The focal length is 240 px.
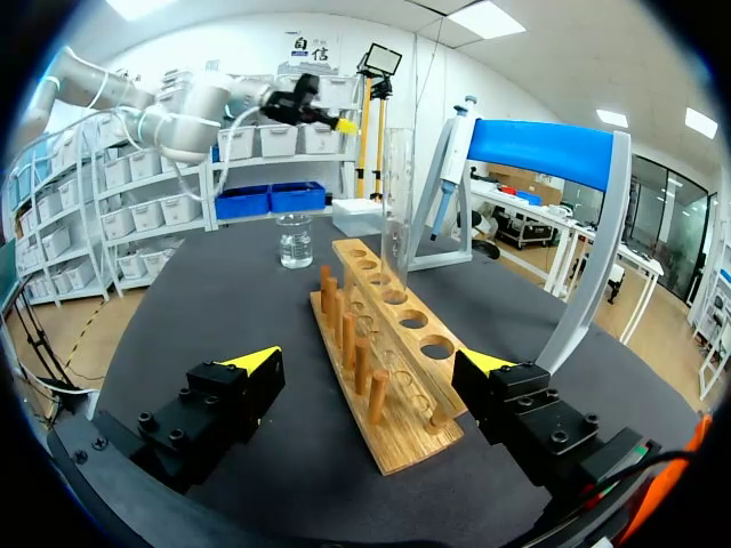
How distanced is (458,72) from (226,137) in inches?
110.41

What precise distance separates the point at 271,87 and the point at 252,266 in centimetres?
36.6

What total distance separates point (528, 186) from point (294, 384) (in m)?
3.320

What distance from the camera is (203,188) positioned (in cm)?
137.9

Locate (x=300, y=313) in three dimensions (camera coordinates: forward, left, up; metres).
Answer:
(0.299, 0.090, -0.060)

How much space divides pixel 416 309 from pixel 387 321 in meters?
0.025

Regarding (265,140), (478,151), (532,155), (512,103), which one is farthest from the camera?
(512,103)

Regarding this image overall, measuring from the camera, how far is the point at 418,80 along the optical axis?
208.2 centimetres

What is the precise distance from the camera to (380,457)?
129 millimetres

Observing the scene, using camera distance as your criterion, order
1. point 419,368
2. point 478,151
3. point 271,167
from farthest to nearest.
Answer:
1. point 271,167
2. point 478,151
3. point 419,368

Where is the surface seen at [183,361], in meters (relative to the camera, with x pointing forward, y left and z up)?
(0.194, 0.210, -0.106)

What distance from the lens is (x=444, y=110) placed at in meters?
2.364

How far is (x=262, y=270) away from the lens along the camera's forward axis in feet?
1.310

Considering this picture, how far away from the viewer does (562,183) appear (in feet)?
13.159

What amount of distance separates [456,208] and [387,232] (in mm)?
2894

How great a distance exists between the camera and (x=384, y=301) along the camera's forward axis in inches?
7.25

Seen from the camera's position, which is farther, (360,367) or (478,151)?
(478,151)

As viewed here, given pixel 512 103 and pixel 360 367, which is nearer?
pixel 360 367

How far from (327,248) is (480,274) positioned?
12.28 inches

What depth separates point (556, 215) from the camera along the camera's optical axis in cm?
132.6

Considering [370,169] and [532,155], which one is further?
[370,169]

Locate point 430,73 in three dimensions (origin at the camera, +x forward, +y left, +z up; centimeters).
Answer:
(208.6, -69.7, 226.3)

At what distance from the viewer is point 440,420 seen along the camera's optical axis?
13.3 centimetres
